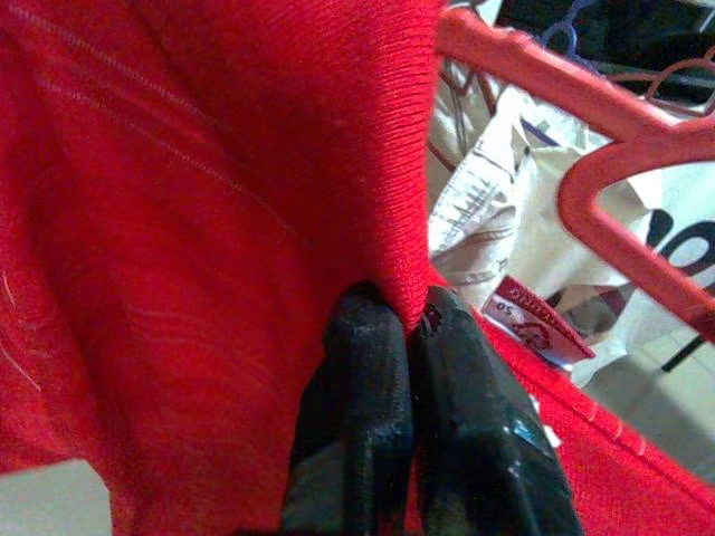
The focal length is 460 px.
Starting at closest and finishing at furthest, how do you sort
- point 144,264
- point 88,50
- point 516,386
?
point 516,386 < point 88,50 < point 144,264

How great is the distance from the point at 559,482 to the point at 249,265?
9.0 centimetres

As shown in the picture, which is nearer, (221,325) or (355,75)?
(355,75)

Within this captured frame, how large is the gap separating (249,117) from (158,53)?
2.7cm

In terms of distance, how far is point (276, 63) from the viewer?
0.230 ft

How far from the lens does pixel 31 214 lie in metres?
0.12

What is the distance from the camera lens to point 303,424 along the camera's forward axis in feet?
0.21

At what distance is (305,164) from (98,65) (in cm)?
5.9

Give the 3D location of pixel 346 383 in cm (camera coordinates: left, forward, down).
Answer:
(0.2, 6.3, 1.6)

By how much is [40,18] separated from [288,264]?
73mm

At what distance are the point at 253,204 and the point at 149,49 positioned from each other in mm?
38

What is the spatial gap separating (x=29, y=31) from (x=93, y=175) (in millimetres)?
35

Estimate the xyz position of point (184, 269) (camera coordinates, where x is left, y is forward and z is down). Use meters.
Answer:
(0.053, 0.134, 0.000)

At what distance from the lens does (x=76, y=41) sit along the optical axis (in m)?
0.10

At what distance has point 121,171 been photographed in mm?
117

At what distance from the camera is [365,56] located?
0.07 meters

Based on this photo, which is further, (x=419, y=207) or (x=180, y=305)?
(x=180, y=305)

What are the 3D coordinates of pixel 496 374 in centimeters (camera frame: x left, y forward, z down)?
(-1.9, 6.6, 1.5)

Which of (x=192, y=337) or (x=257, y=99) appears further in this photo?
(x=192, y=337)

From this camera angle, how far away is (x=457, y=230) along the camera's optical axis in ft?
1.18

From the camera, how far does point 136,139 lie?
0.11m

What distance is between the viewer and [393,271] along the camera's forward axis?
0.252ft

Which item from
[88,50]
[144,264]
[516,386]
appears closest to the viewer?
[516,386]
